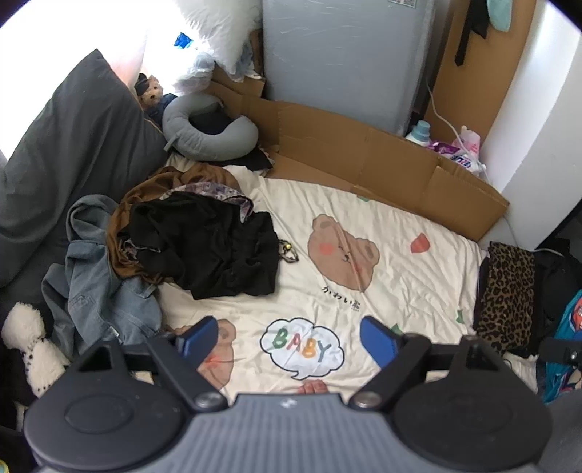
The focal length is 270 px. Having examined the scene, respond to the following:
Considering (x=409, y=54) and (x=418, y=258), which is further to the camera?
(x=418, y=258)

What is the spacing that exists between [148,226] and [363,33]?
74.6cm

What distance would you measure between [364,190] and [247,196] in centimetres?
39.9

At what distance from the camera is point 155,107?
651mm

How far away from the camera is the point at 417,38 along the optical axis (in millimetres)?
464

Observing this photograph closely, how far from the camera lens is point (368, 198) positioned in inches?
33.73

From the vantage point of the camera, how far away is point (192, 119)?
0.74 metres

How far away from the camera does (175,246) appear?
1.833 ft

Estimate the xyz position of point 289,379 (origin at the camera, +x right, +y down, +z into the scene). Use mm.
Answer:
(-3, 282, 538)

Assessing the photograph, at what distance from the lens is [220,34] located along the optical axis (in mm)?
532

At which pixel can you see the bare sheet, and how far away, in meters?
[400, 233], 0.753 meters

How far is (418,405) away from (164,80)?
3.132 feet

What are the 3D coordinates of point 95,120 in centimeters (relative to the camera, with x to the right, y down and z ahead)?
(-51.2, -34.2, 49.9)

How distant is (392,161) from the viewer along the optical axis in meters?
0.74

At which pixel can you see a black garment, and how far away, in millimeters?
(215, 250), 613 millimeters

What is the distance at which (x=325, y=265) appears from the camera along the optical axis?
0.70 m

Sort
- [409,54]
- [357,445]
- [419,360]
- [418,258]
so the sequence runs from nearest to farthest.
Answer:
1. [357,445]
2. [419,360]
3. [409,54]
4. [418,258]

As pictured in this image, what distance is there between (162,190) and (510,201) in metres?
0.99

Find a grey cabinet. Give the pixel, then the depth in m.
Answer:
[345, 59], 0.611 m

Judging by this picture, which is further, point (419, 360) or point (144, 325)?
point (144, 325)
